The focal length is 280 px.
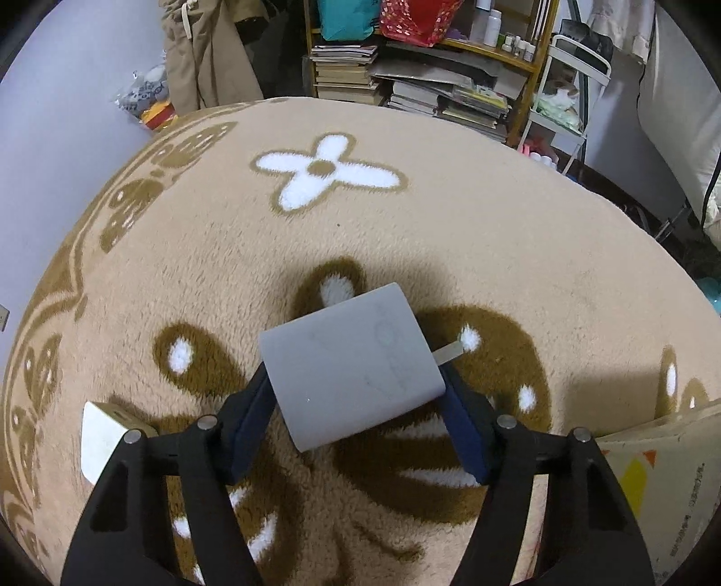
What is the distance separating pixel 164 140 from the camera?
26.3cm

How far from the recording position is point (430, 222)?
0.164 m

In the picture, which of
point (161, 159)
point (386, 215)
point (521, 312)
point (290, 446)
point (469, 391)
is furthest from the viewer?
point (161, 159)

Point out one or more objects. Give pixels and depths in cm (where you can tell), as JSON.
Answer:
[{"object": "tan rug", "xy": [451, 235], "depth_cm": 16.0}, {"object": "small white block", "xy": [97, 432]}, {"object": "pale grey wall charger", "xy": [352, 365], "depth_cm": 9.9}]

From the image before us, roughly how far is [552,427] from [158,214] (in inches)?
11.99

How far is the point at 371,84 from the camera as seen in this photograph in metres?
0.681

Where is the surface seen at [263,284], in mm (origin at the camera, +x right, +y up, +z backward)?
(-49, 6, -143)

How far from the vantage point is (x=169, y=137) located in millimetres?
266

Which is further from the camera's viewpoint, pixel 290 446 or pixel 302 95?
pixel 302 95

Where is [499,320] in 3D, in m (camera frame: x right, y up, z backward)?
(0.077, -0.014, -0.136)

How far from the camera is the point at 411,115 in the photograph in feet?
0.789

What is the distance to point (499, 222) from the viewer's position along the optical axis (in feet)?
0.552

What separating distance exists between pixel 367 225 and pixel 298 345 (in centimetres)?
8.9

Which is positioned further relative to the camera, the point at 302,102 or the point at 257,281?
the point at 302,102

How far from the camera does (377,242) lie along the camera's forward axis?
0.509ft

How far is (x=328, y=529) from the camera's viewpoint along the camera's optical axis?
9.6 cm

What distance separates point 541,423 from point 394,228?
0.140 meters

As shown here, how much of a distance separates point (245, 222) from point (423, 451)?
0.541 feet
